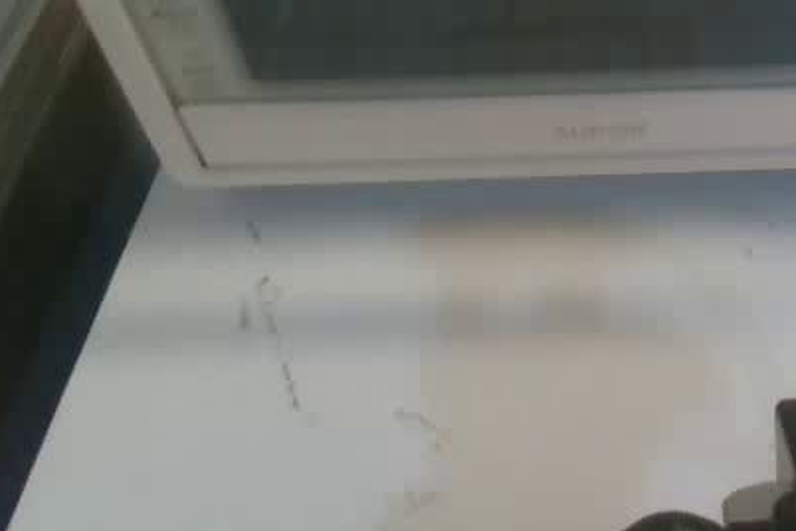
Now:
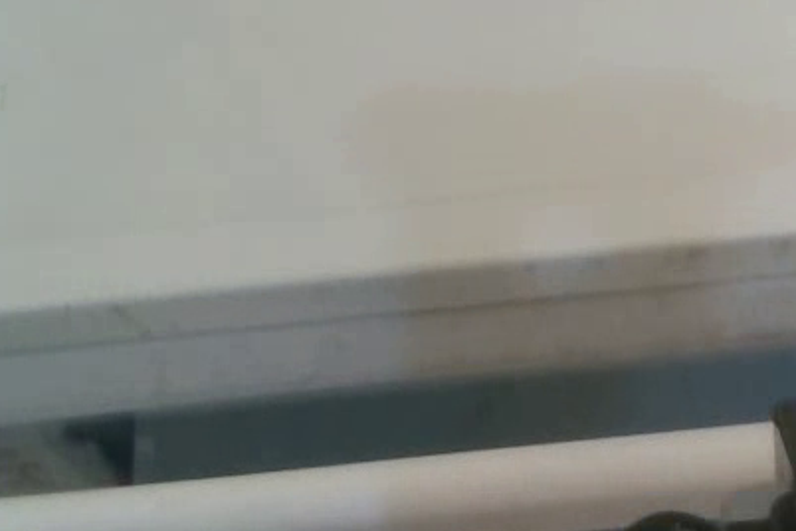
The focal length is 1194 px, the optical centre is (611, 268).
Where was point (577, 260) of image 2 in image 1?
out of view
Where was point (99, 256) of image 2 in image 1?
out of view
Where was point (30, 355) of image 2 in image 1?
out of view
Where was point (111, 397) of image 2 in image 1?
out of view
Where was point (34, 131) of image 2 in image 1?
out of view
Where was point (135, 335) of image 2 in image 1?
out of view
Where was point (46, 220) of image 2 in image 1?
out of view
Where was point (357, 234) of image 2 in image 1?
out of view
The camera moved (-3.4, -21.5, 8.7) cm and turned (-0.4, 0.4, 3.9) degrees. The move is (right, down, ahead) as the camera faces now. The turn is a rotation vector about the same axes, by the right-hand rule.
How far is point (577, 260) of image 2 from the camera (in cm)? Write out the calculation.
Same point in image 1: out of view, so can't triangulate
Estimated depth ≈ 28.1 cm
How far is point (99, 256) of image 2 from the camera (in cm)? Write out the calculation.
Same point in image 1: out of view, so can't triangulate
Estimated depth ≈ 28.6 cm
